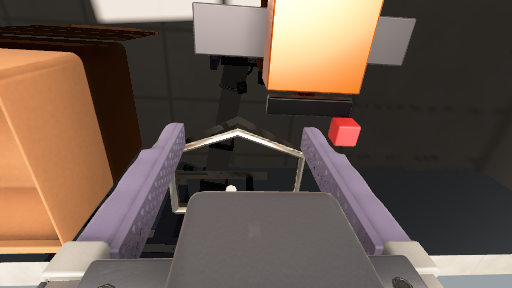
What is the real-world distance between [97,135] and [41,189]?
9.7cm

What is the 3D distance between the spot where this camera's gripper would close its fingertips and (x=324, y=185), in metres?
0.067

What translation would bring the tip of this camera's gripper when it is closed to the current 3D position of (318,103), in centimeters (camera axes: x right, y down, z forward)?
(6.9, -3.4, 6.7)

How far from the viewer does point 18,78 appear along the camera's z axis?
18.5 centimetres

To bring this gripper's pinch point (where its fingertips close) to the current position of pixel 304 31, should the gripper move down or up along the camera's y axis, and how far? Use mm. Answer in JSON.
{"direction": "up", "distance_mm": 89}

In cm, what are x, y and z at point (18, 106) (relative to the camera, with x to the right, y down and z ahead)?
(-18.3, -2.9, 18.6)

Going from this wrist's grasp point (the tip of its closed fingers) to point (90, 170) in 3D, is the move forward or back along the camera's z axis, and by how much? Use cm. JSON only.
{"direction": "forward", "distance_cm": 11.2}

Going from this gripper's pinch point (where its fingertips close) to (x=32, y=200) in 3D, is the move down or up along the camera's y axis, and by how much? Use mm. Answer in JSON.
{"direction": "down", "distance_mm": 77}

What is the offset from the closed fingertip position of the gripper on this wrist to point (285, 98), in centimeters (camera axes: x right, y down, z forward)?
(3.6, -3.8, 6.3)

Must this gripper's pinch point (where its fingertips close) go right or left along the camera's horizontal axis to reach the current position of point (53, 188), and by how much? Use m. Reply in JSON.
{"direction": "left", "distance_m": 0.180}

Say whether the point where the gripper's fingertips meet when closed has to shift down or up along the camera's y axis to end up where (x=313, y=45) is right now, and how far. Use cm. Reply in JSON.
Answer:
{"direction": "up", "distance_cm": 7.9}

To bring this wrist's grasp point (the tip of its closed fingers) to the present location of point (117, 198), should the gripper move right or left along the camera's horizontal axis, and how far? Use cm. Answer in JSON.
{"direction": "left", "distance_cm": 4.5}

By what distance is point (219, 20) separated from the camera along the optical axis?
25.0cm

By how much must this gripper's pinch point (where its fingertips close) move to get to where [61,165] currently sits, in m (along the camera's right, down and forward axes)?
(-0.180, 0.026, 0.065)

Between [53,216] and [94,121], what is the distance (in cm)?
11.3

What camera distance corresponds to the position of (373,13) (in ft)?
0.655

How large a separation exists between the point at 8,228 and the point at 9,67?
191 millimetres

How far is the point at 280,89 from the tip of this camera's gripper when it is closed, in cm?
7.8

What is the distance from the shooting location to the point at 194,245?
38 mm

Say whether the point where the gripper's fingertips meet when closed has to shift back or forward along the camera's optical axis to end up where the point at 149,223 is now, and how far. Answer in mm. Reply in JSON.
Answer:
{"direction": "back", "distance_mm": 70}
